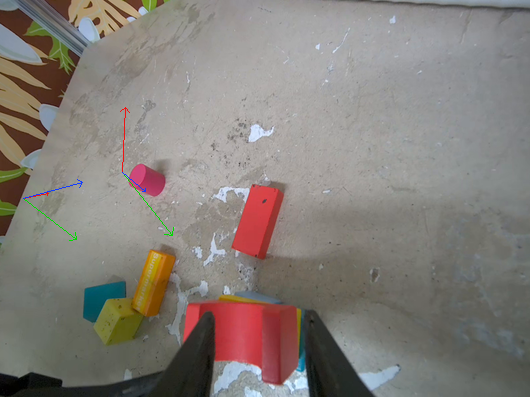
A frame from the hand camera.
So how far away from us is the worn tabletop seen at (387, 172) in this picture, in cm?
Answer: About 18.2cm
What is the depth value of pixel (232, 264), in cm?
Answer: About 21.3cm
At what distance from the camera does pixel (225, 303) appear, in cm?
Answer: About 12.9cm
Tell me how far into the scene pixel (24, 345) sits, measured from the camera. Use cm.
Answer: About 31.0cm
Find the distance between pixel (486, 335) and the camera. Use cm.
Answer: About 13.4cm
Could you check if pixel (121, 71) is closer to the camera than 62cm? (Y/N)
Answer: Y
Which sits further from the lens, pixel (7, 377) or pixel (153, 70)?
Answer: Pixel (153, 70)
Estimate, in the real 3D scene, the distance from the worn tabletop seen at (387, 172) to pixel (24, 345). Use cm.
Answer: About 51.3cm
